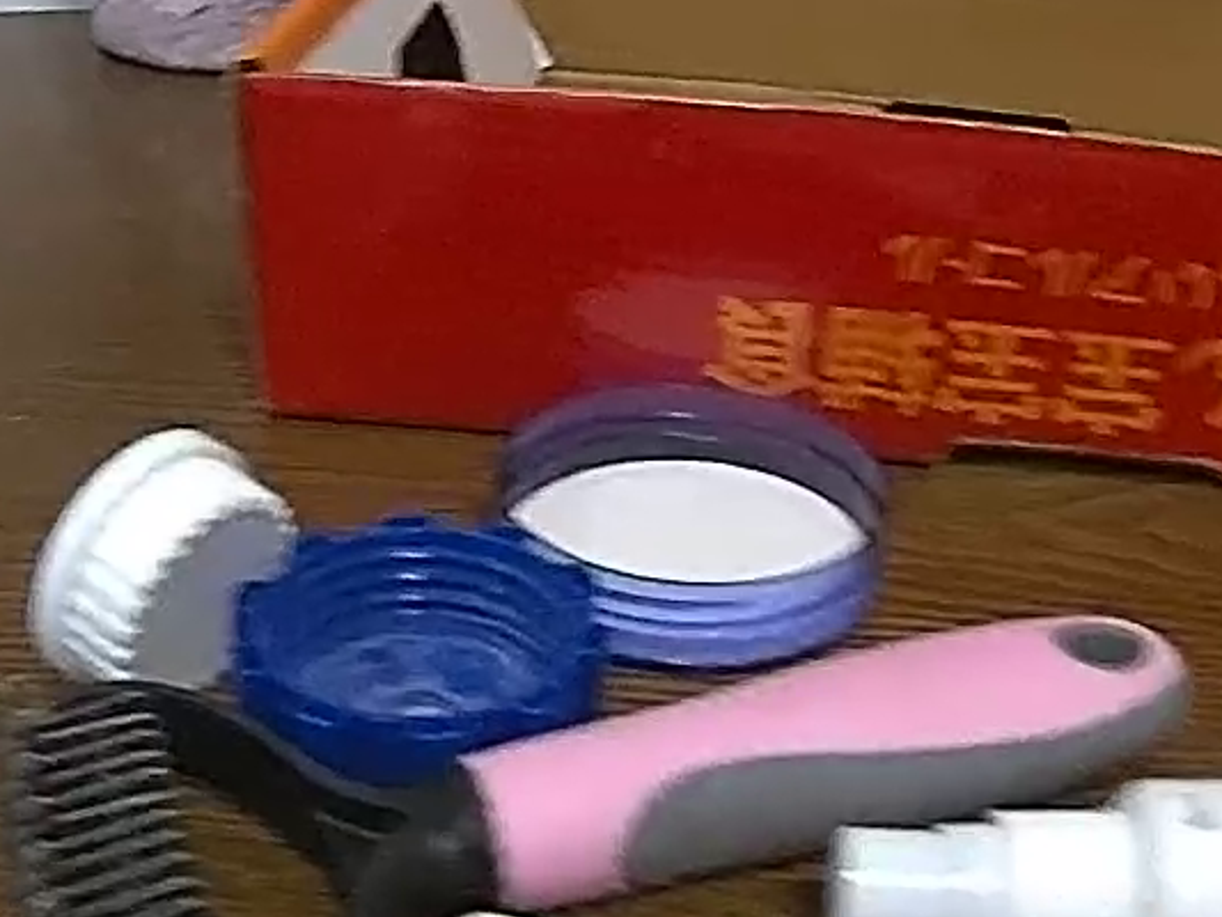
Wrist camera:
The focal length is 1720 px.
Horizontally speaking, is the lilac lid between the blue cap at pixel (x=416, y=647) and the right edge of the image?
yes
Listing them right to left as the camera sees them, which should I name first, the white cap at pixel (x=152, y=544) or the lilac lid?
the lilac lid
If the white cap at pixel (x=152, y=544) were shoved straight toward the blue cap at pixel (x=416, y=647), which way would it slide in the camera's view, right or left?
right
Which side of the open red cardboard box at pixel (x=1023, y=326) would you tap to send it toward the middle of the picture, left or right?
right
